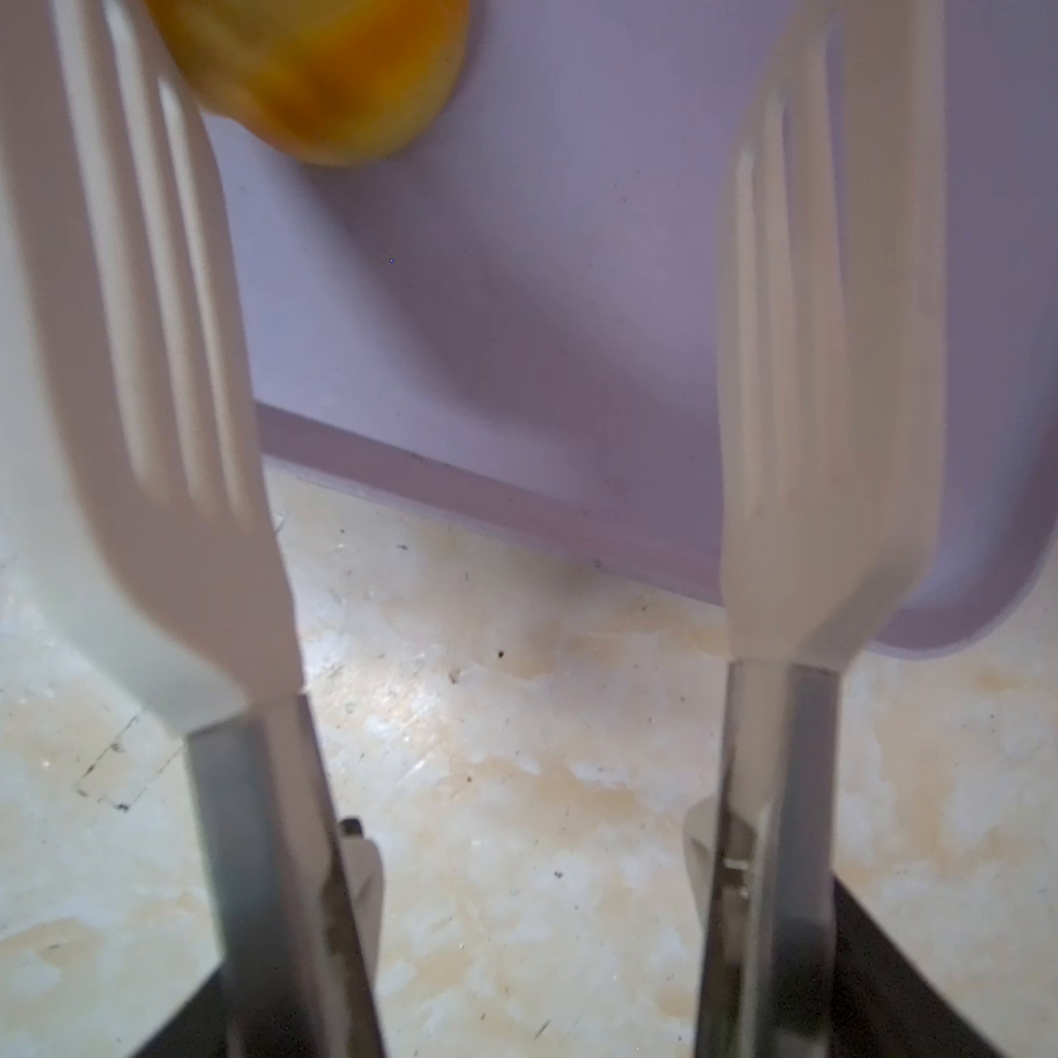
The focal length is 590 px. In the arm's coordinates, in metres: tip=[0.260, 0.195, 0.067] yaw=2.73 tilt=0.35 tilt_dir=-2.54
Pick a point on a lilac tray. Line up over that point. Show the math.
Lilac tray: at (480, 284)
Spot straight below the gripper: (503, 689)
Gap right in the picture ≈ -0.004 m
Gap up in the picture ≈ 0.090 m
Picture right, in the arm's axes = (cos(yaw), sin(yaw)) = (cos(2.73), sin(2.73)) = (-0.916, 0.400)
Picture up, in the arm's axes = (-sin(yaw), cos(yaw)) = (-0.400, -0.916)
Move = gap right * picture right + gap up * picture up = -0.004 * (-0.916, 0.400) + 0.090 * (-0.400, -0.916) = (-0.032, -0.084) m
Target = tip + move = (0.260, 0.195) + (-0.032, -0.084) = (0.228, 0.111) m
Length of the move = sqrt((-0.032)^2 + (-0.084)^2) = 0.090 m
Lined up already (within 0.02 m)? 0.090 >= 0.02, so no
